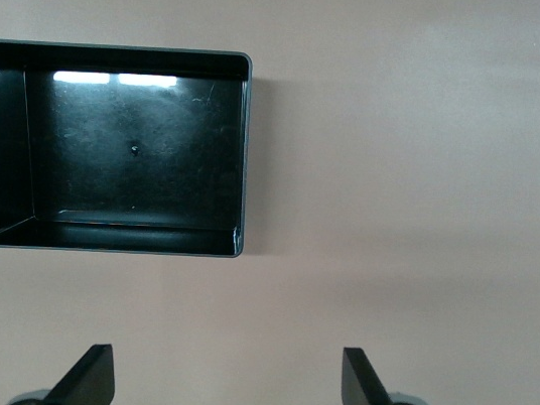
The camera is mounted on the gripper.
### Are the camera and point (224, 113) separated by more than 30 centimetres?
Yep

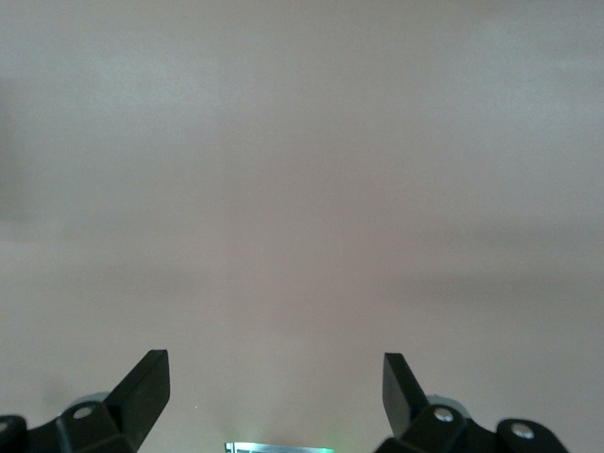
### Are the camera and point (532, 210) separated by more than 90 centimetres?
Nope

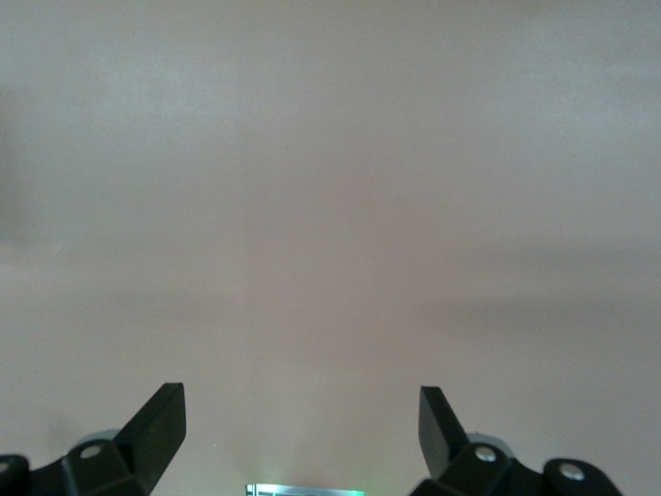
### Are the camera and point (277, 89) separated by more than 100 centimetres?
Nope

